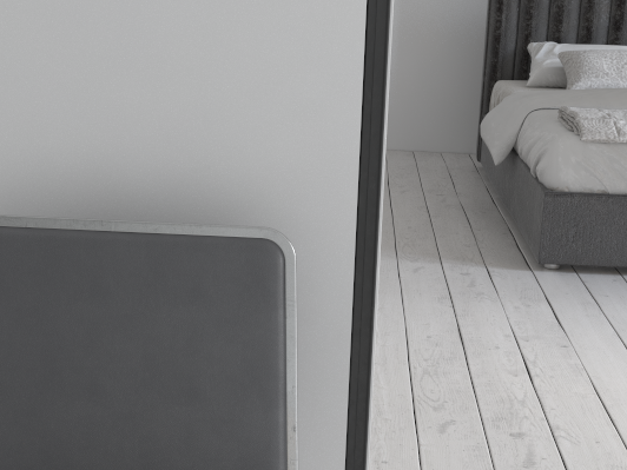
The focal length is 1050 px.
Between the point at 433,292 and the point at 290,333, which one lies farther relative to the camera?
the point at 433,292

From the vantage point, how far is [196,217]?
4.72ft

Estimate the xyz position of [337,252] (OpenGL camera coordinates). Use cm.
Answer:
(3, -2, -144)

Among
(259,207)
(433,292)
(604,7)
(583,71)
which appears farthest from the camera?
(604,7)

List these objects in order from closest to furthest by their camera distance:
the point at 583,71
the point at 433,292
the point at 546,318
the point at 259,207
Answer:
1. the point at 259,207
2. the point at 546,318
3. the point at 433,292
4. the point at 583,71

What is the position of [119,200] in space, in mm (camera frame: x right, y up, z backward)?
(-262, 46, -1438)

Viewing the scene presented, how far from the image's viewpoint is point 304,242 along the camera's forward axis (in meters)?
1.44

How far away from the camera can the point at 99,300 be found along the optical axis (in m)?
1.33

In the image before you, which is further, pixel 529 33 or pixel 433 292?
pixel 529 33

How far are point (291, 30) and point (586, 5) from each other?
4.68 m

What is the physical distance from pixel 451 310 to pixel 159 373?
7.46 ft

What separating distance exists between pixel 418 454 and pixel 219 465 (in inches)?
49.4

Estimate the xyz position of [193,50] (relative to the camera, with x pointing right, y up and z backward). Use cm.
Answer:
(-15, 24, -138)

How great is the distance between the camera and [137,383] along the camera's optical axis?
133cm

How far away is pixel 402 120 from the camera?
21.0 ft

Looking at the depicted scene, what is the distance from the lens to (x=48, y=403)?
1334 mm

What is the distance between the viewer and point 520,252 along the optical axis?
13.9 feet

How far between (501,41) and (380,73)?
14.2 ft

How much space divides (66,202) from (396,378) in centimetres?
164

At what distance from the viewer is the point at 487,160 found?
5615 millimetres

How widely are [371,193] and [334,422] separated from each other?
1.21ft

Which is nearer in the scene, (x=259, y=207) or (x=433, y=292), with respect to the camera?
(x=259, y=207)

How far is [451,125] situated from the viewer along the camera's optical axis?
252 inches
